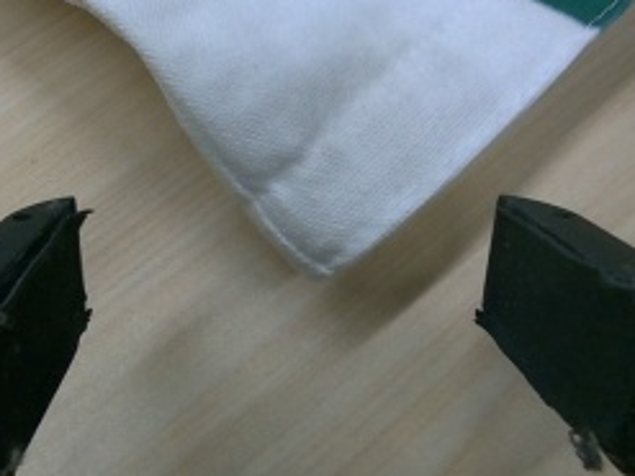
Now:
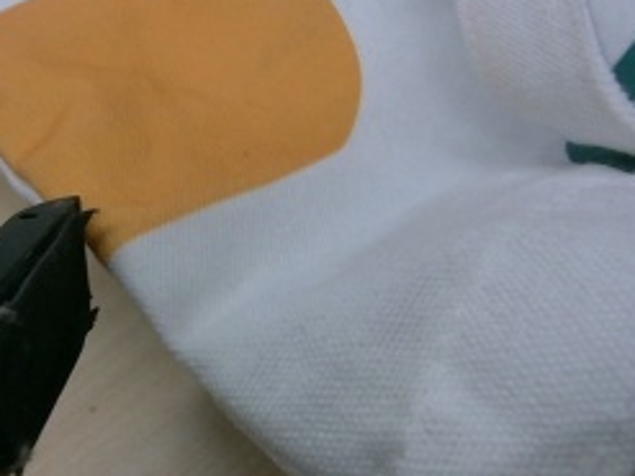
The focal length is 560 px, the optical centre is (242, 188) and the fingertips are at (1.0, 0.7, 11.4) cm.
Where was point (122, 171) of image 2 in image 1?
out of view
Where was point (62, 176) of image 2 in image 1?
out of view
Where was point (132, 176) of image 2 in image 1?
out of view
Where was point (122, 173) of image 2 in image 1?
out of view
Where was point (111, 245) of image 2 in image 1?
out of view
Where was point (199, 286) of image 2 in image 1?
[163, 10]
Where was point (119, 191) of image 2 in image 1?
out of view
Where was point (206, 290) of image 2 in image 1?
[170, 13]
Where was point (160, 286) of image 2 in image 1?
[130, 8]
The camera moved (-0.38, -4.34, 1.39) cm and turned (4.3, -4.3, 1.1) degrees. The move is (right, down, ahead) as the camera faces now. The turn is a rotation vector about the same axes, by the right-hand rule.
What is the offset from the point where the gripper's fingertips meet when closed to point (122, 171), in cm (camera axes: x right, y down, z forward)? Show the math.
In image 1: out of view, so can't triangulate
Estimated depth ≈ 12.1 cm
Right of the camera = (x - centre x) × depth / focal length = (122 - 242) × 12.1 / 560 = -2.6 cm
Down from the camera = (y - centre y) × depth / focal length = (171 - 188) × 12.1 / 560 = -0.4 cm
Offset = (right, down, depth) - fingertips = (-2.6, -0.4, 12.1) - (1.0, 0.7, 11.4) = (-3.6, -1.1, 0.7) cm
Between the fingers? maybe
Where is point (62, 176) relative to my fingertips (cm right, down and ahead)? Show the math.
In image 1: out of view, so can't triangulate
Estimated depth ≈ 12.1 cm
Right of the camera = (x - centre x) × depth / focal length = (62 - 242) × 12.1 / 560 = -3.9 cm
Down from the camera = (y - centre y) × depth / focal length = (176 - 188) × 12.1 / 560 = -0.3 cm
Offset = (right, down, depth) - fingertips = (-3.9, -0.3, 12.1) - (1.0, 0.7, 11.4) = (-4.9, -1.0, 0.7) cm
Between the fingers? maybe
